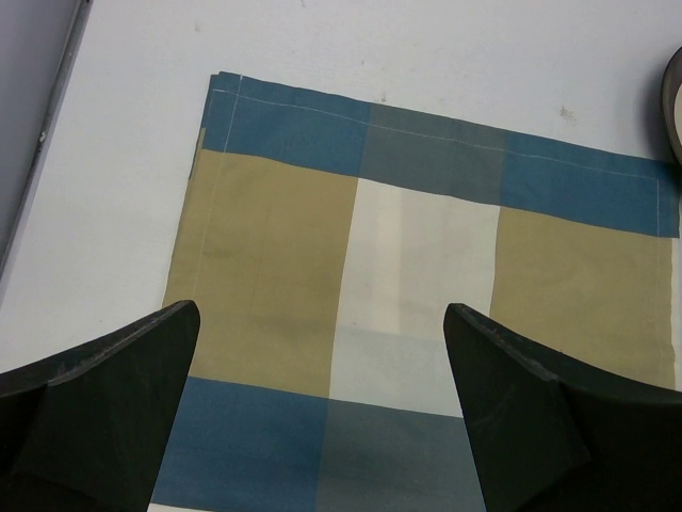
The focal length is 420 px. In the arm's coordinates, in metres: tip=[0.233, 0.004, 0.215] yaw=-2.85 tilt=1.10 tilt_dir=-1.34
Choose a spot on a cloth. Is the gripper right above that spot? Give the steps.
Cloth: at (342, 218)
Going straight down, the gripper lands at: (299, 334)
Gap right in the image ≈ 0.036 m
Gap up in the image ≈ 0.101 m
Image right, in the arm's axes = (cos(yaw), sin(yaw)) = (cos(-2.85), sin(-2.85)) = (-0.958, -0.287)
Image up, in the arm's axes = (-sin(yaw), cos(yaw)) = (0.287, -0.958)
Move = gap right × image right + gap up × image up = 0.036 × (-0.958, -0.287) + 0.101 × (0.287, -0.958) = (-0.006, -0.107) m
Target = tip + move = (0.233, 0.004) + (-0.006, -0.107) = (0.227, -0.103) m
Distance to move = √((-0.006)² + (-0.107)²) = 0.107 m
Lined up (within 0.02 m)? 0.107 ≥ 0.02, so no
